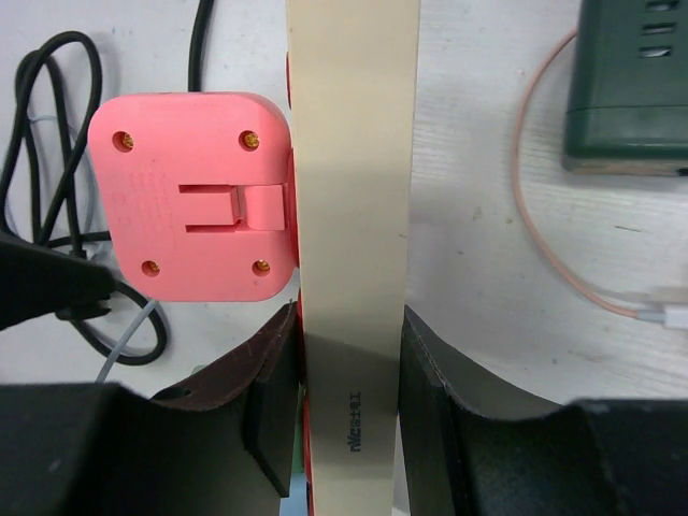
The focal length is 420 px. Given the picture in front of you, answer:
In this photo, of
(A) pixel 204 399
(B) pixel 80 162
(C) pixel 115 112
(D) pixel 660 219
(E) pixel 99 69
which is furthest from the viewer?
(B) pixel 80 162

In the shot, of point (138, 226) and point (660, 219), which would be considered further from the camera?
point (660, 219)

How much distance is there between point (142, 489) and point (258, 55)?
9.97 inches

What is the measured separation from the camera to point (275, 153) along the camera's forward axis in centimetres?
11.8

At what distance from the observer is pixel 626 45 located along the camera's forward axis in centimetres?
12.5

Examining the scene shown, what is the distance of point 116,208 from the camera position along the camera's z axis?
0.12 meters

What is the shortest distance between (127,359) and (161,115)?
10.15 inches

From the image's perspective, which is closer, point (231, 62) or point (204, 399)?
point (204, 399)

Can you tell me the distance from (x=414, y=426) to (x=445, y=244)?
125mm

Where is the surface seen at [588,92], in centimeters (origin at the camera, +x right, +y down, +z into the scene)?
(7.4, -5.4, 13.1)

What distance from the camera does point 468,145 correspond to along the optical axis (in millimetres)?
201

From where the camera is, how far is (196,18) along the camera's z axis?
0.26 m

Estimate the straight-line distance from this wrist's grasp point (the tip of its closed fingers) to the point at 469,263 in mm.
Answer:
83

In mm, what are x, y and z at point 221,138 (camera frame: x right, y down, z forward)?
(-36, -35, 116)

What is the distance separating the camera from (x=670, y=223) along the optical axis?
0.17 metres

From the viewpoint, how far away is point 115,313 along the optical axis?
326 millimetres

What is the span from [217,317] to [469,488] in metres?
0.24

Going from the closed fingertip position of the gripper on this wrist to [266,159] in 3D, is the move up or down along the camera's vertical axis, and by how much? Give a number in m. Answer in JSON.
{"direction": "up", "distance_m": 0.047}

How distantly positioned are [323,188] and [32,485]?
0.08 meters

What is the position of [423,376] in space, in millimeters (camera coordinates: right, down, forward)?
(14, 23, 86)

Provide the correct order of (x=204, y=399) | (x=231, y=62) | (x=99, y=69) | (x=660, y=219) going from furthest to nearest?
(x=99, y=69)
(x=231, y=62)
(x=660, y=219)
(x=204, y=399)

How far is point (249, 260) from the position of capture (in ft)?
0.43

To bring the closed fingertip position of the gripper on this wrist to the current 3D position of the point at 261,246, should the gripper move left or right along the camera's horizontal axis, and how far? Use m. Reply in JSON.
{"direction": "left", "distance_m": 0.026}

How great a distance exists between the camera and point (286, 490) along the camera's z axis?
0.353 ft

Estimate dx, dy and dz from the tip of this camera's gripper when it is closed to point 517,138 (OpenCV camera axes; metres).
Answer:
(0.076, -0.075, 0.041)

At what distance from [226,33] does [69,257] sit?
162 millimetres

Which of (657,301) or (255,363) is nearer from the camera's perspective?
(255,363)
